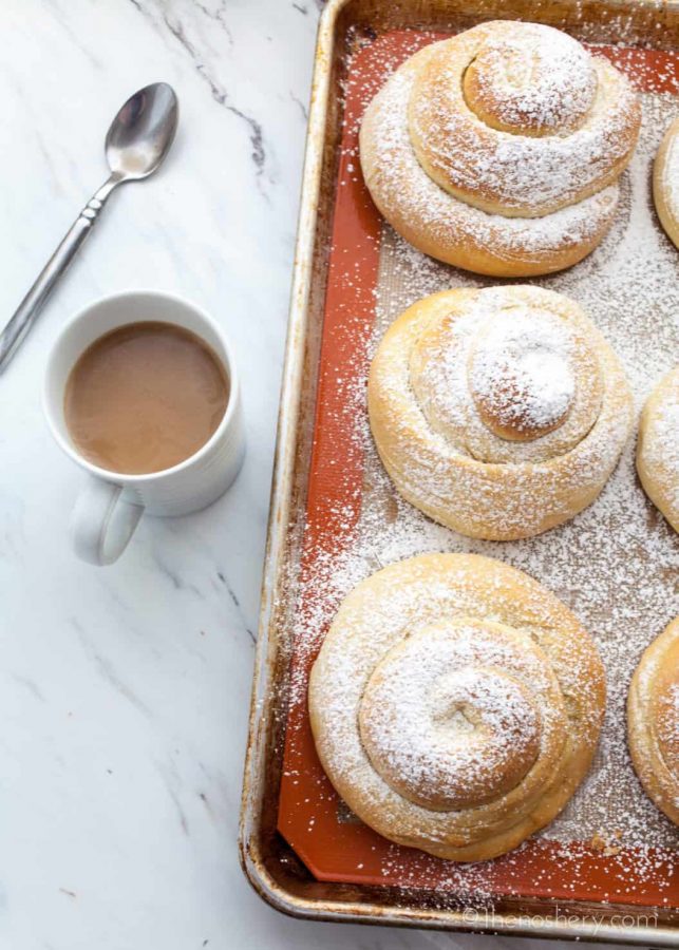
depth separation the mug handle @ (102, 521) to the spoon bowl @ (143, 132) (mm) = 114
d(the sweet bread roll @ (456, 704), the mug handle @ (102, 521)) (mm) = 168
range to the sweet bread roll @ (456, 704) (mm) = 583
the white ceramic mug distance to camera (mm) = 606
distance from camera to the point at (649, 365) (mm) = 662
lens-to-point at (133, 405) distance (mm) = 619
the point at (363, 44) camera distance (mm) = 697
